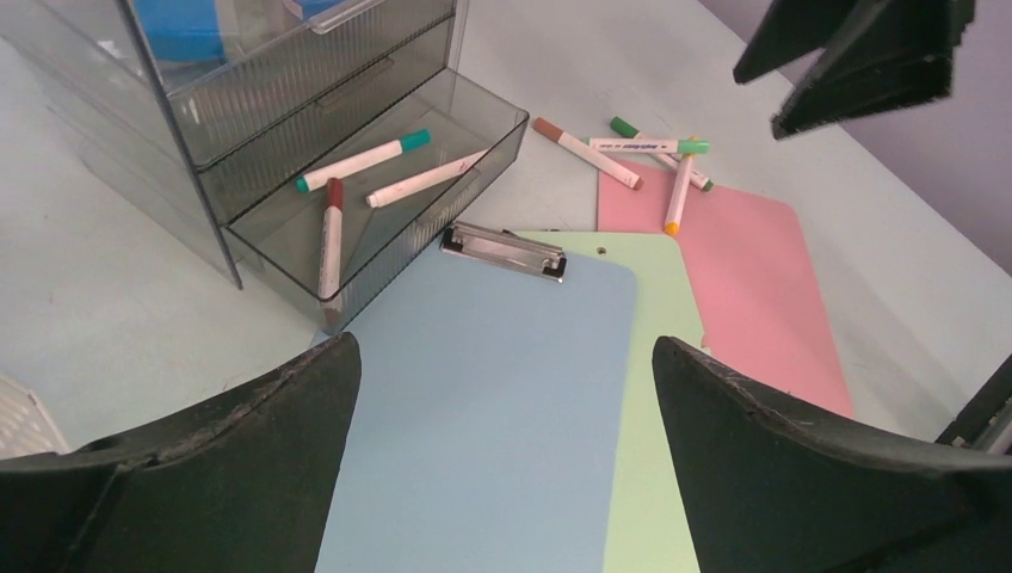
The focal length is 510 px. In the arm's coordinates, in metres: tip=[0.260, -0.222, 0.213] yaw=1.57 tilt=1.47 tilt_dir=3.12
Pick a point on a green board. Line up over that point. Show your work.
Green board: pixel (648, 548)
Where the gripper would land: (433, 493)
Gap right in the picture ~ 0.136 m
Gap up in the picture ~ -0.027 m
Picture right, in the arm's axes = (cos(yaw), sin(yaw)) = (cos(1.57), sin(1.57)) = (0.001, 1.000)
Picture up, in the arm's axes = (-sin(yaw), cos(yaw)) = (-1.000, 0.001)
Move = gap right * picture right + gap up * picture up = 0.136 * (0.001, 1.000) + (-0.027) * (-1.000, 0.001) = (0.027, 0.136) m
Goal = tip + move = (0.260, -0.222) + (0.027, 0.136) = (0.287, -0.086) m
Length of the move = sqrt(0.027**2 + 0.136**2) = 0.139 m
Lined up before moving (within 0.02 m)? 0.139 >= 0.02, so no
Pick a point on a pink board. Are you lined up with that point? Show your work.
Pink board: pixel (753, 283)
Where the gripper would land: (433, 493)
Gap right in the picture ~ 0.273 m
Gap up in the picture ~ 0.190 m
Picture right, in the arm's axes = (cos(yaw), sin(yaw)) = (cos(1.57), sin(1.57)) = (0.001, 1.000)
Picture up, in the arm's axes = (-sin(yaw), cos(yaw)) = (-1.000, 0.001)
Move = gap right * picture right + gap up * picture up = 0.273 * (0.001, 1.000) + 0.190 * (-1.000, 0.001) = (-0.190, 0.273) m
Goal = tip + move = (0.260, -0.222) + (-0.190, 0.273) = (0.070, 0.051) m
Length of the move = sqrt((-0.190)**2 + 0.273**2) = 0.333 m
Lined up (within 0.02 m)? 0.333 >= 0.02, so no
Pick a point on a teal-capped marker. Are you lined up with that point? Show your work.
Teal-capped marker: pixel (370, 158)
Where the gripper would land: (433, 493)
Gap right in the picture ~ -0.073 m
Gap up in the picture ~ 0.252 m
Picture right, in the arm's axes = (cos(yaw), sin(yaw)) = (cos(1.57), sin(1.57)) = (0.001, 1.000)
Picture up, in the arm's axes = (-sin(yaw), cos(yaw)) = (-1.000, 0.001)
Move = gap right * picture right + gap up * picture up = -0.073 * (0.001, 1.000) + 0.252 * (-1.000, 0.001) = (-0.252, -0.073) m
Goal = tip + move = (0.260, -0.222) + (-0.252, -0.073) = (0.008, -0.295) m
Length of the move = sqrt((-0.252)**2 + (-0.073)**2) = 0.262 m
Lined up (within 0.02 m)? 0.262 >= 0.02, so no
